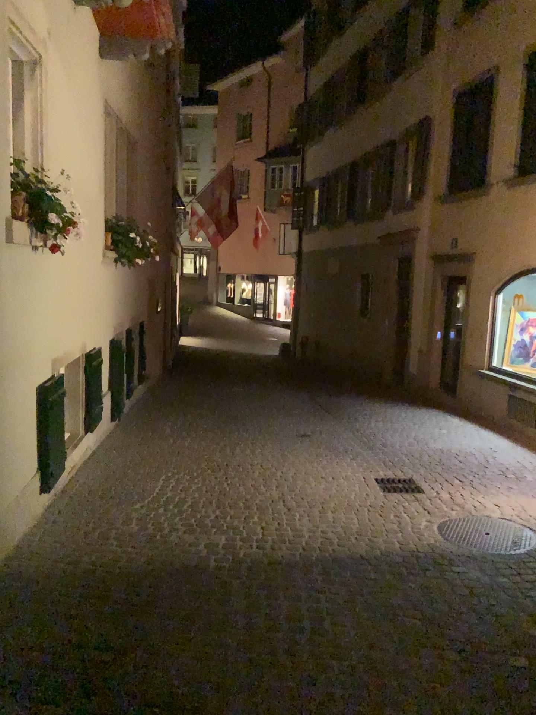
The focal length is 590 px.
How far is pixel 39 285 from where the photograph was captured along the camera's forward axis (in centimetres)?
407

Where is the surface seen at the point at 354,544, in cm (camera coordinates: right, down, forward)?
(61, 135, 412)

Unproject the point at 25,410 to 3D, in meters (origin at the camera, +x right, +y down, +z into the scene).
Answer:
(-1.62, 0.41, 3.97)

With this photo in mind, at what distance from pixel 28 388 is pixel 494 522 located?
3.61 meters

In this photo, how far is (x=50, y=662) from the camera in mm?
2641

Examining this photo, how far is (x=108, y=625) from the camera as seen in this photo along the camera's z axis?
2.94 m

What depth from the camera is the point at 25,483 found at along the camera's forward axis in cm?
393

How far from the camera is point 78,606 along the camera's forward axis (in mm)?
3111

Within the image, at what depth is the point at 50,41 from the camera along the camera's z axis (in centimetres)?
437

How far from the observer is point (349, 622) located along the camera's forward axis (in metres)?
3.07

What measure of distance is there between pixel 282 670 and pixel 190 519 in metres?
1.91

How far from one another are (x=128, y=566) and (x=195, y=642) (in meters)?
0.92

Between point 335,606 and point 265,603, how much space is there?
38 centimetres

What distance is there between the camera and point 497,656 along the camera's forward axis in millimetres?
2838

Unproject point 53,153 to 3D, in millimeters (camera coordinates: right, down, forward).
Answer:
(-1548, -1418, 4301)

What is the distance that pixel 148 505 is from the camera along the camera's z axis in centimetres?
465
